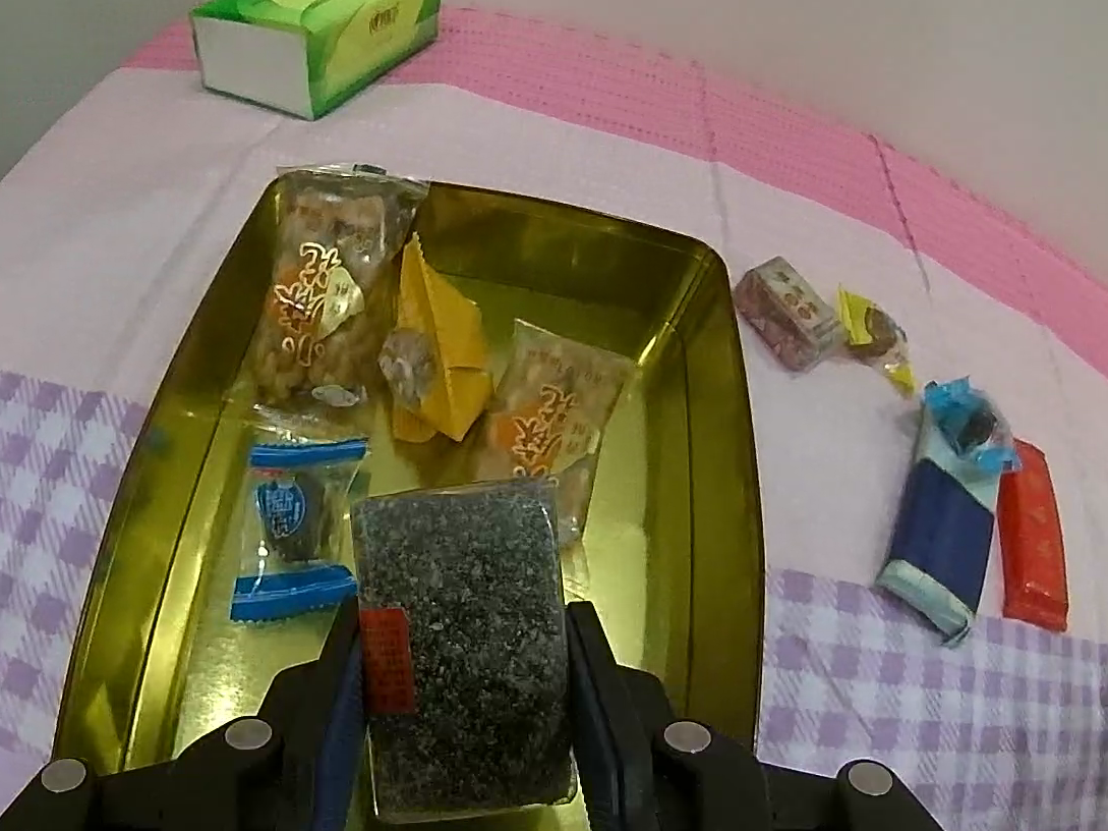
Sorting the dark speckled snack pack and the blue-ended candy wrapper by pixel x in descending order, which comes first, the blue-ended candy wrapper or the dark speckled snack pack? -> the dark speckled snack pack
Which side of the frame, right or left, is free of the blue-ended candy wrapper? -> right
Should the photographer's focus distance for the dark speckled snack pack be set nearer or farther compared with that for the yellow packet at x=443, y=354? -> nearer
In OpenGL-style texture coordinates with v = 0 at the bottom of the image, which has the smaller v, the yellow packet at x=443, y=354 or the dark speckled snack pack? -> the dark speckled snack pack
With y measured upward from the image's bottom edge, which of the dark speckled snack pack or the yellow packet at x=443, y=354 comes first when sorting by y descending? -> the yellow packet
